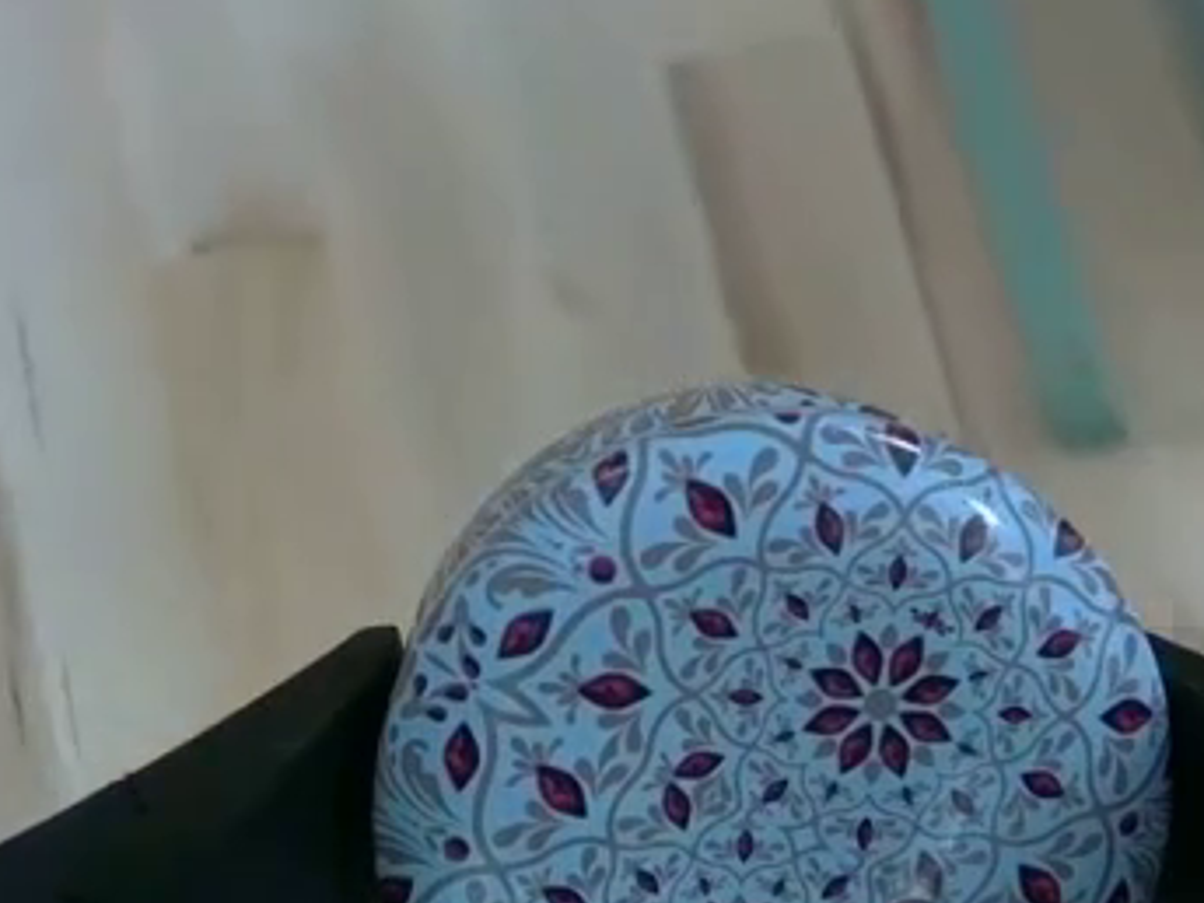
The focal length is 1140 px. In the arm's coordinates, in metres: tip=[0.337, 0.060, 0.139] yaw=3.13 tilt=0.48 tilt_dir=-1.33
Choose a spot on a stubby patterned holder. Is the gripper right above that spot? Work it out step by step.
Stubby patterned holder: at (775, 792)
Going straight down, the gripper lands at: (775, 689)
Gap right in the image ≈ 0.001 m
Gap up in the image ≈ -0.006 m
Image right, in the arm's axes = (cos(yaw), sin(yaw)) = (cos(3.13), sin(3.13)) = (-1.000, 0.012)
Image up, in the arm's axes = (-sin(yaw), cos(yaw)) = (-0.012, -1.000)
Move = gap right * image right + gap up * image up = 0.001 * (-1.000, 0.012) + (-0.006) * (-0.012, -1.000) = (-0.001, 0.006) m
Goal = tip + move = (0.337, 0.060) + (-0.001, 0.006) = (0.336, 0.066) m
Length of the move = sqrt((-0.001)^2 + 0.006^2) = 0.006 m
Lined up (within 0.02 m)? 0.006 < 0.02, so yes
